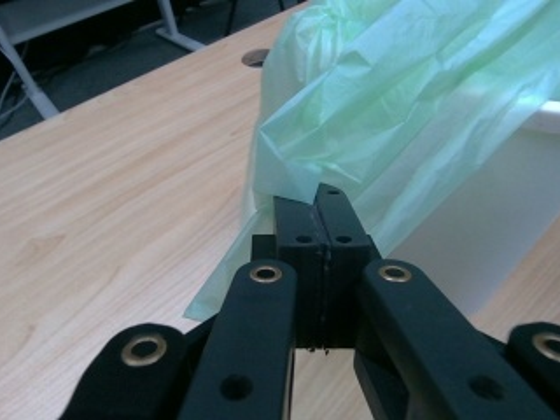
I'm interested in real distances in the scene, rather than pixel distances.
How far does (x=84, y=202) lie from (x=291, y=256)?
0.954 feet

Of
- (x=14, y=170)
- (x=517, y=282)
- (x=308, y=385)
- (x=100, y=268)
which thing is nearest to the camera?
(x=308, y=385)

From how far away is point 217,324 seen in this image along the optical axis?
0.062 m

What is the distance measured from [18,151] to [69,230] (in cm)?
14.4

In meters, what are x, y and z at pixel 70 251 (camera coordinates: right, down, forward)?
(-0.159, 0.031, 0.286)

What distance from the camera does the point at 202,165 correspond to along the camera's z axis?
0.342 meters

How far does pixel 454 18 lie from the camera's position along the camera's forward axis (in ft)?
0.443

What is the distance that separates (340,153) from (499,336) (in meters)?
0.168

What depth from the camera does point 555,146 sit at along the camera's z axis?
0.466 ft

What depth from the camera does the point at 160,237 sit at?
28.8 cm

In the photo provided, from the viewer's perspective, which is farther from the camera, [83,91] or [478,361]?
[83,91]

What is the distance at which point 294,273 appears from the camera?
0.249ft

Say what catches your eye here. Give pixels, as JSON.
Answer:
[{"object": "green film", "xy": [396, 105]}]

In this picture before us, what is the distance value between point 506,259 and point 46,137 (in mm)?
422

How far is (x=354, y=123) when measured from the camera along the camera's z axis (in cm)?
13.2

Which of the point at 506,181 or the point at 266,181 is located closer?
the point at 266,181

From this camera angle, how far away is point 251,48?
495 mm

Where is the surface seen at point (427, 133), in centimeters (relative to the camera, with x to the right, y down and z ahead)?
(5.1, -2.6, 13.2)
